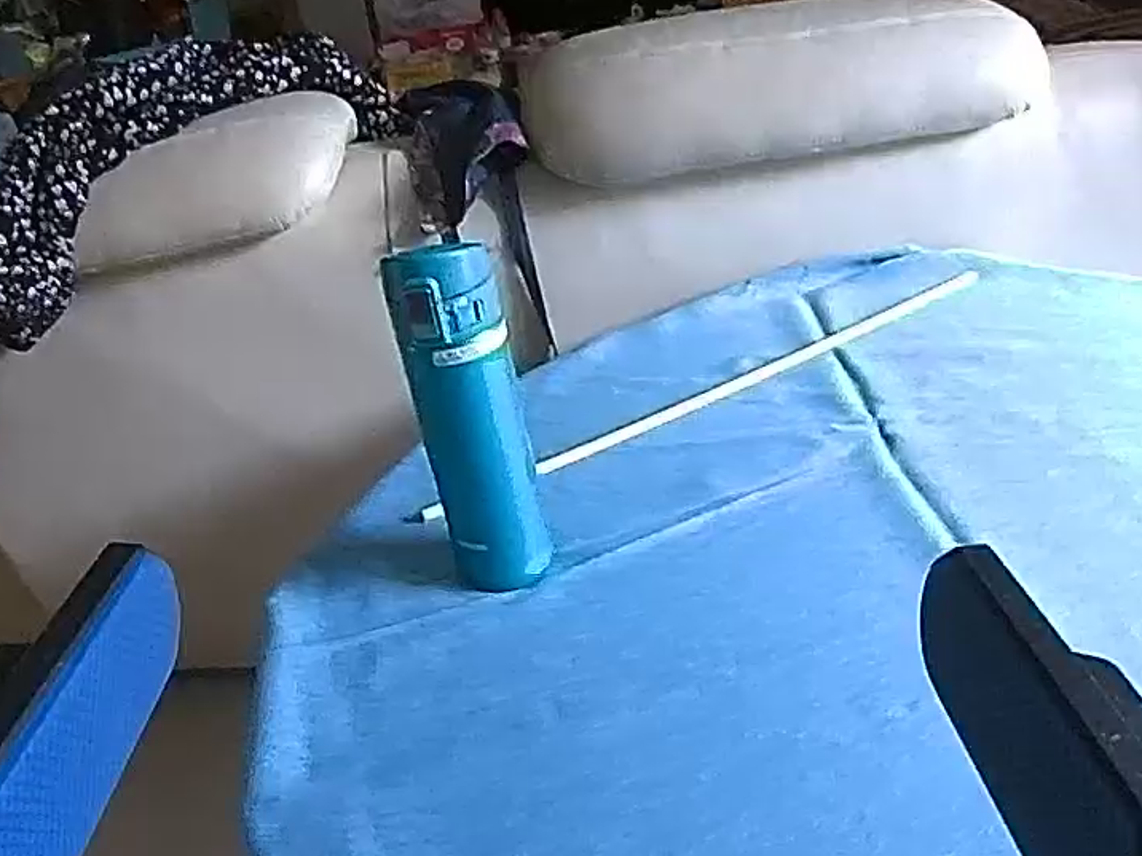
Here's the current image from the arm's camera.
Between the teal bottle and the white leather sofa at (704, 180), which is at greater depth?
white leather sofa
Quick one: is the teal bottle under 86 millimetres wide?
Yes.
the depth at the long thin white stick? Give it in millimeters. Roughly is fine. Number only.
784
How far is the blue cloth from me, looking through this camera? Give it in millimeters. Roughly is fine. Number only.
407
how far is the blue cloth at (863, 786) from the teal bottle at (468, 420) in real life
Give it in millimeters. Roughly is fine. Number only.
300
